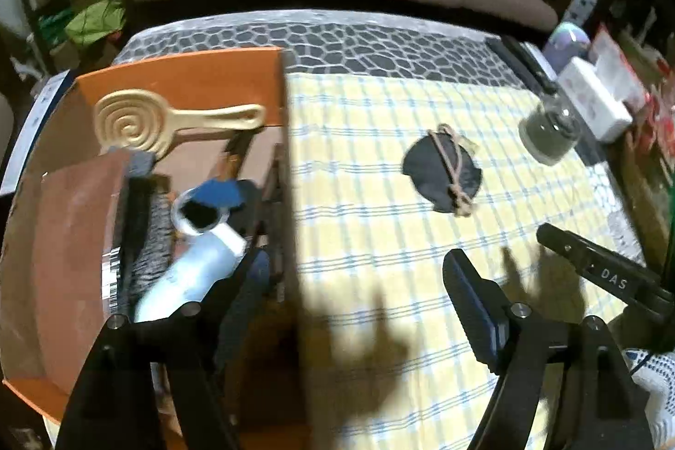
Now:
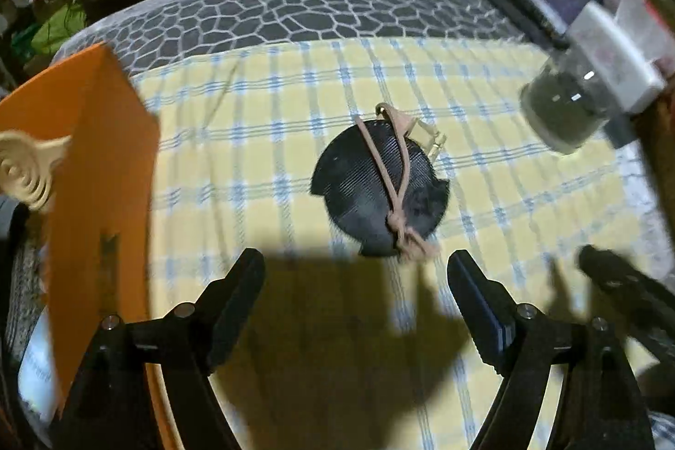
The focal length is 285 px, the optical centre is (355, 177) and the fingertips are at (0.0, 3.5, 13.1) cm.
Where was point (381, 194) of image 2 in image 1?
[445, 175]
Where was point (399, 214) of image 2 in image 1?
[457, 184]
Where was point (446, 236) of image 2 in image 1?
[479, 203]
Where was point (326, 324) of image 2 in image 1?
[418, 250]
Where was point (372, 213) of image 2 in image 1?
[439, 185]
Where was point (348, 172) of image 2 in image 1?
[424, 162]
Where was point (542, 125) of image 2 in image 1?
[532, 145]
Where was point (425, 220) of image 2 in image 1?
[469, 190]
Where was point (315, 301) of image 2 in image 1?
[410, 235]
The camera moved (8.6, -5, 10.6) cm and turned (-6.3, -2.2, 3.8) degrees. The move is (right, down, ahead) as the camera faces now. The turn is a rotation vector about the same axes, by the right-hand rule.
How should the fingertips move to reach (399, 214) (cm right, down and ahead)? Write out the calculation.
Same point in image 1: (457, 184)
Lens distortion: too large to triangulate
Estimated depth ≈ 15.9 cm
Right of the camera = (x − centre x) × depth / focal length = (399 − 355) × 15.9 / 285 = 2.5 cm
Down from the camera = (y − centre y) × depth / focal length = (214 − 177) × 15.9 / 285 = 2.1 cm
From the fingertips = (right, down, depth) − fingertips = (2.5, 2.1, 15.9) − (0.0, 3.5, 13.1) = (2.5, -1.4, 2.8) cm
Between the fingers? no
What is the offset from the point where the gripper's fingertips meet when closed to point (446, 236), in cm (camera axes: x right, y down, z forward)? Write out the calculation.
Same point in image 1: (479, 203)
Lens distortion: small
With the camera's turn undone = (479, 203) rotated by (6.3, 2.2, -3.8) degrees = (492, 163)
Parallax in y = 163 − 236 = -73 px
Pixels from centre = 163 − 177 = -14 px
Depth = (focal length × move down − pixels from centre × move ahead) / parallax = (285 × (-5) − (-14) × 10.6) / (-73) = (-1425 − (-148.4)) / (-73) = -1276.6 / (-73) = 17.5 cm
Right of the camera ≈ 5.8 cm
Down from the camera ≈ 3.8 cm
From the fingertips = (right, down, depth) − fingertips = (5.8, 3.8, 17.5) − (0.0, 3.5, 13.1) = (5.8, 0.3, 4.4) cm
Between the fingers? no
